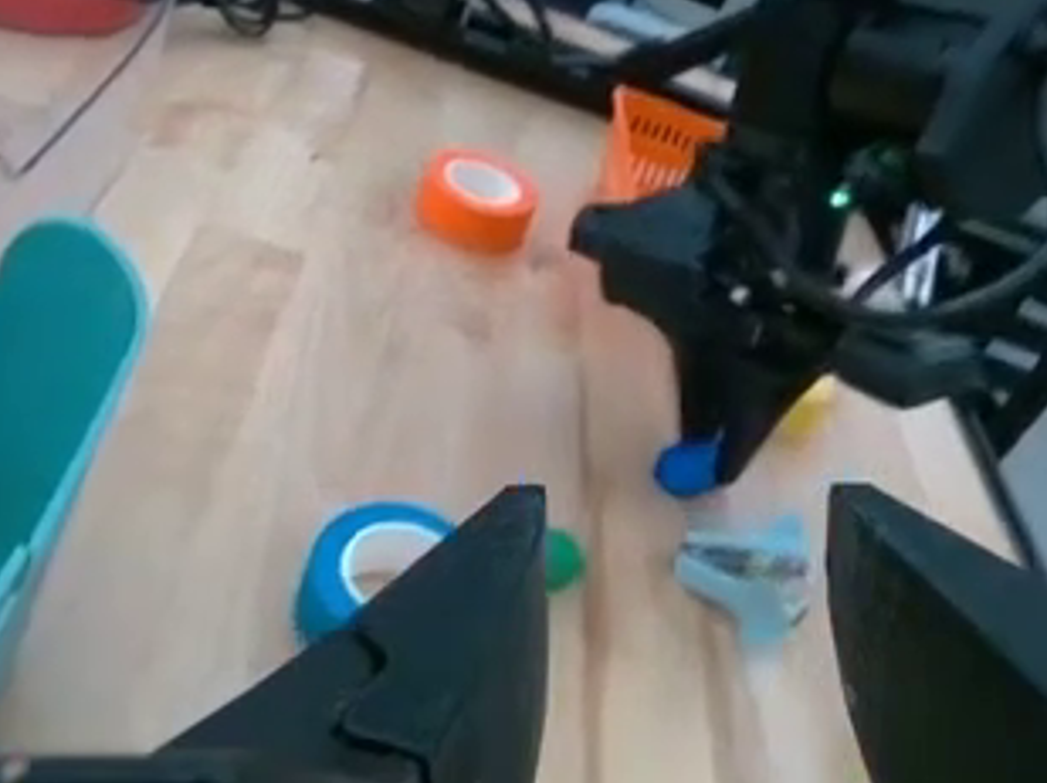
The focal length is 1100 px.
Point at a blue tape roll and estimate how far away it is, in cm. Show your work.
Location: (381, 537)
Endpoints: (297, 608), (415, 506)
Span in the image = √((415 - 297)² + (608 - 506)²) = 156 px
Real span ≈ 5.2 cm
Distance from the camera = focal length · real span / span in the image = 1100 · 5.2 / 156 = 36.7 cm
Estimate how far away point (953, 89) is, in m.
0.340
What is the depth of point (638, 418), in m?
0.509
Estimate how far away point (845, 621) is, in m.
0.098
